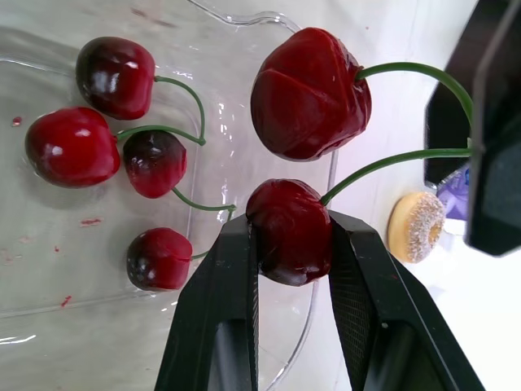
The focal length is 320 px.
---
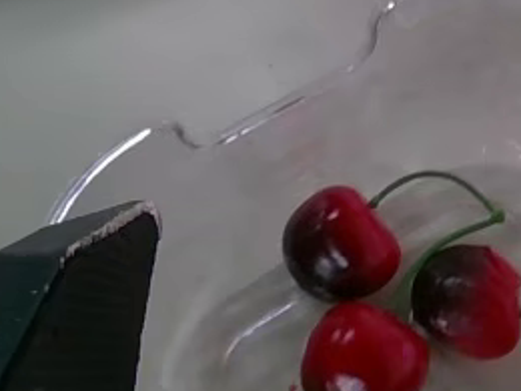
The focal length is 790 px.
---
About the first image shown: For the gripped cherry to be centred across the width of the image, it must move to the right.
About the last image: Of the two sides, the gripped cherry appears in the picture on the right.
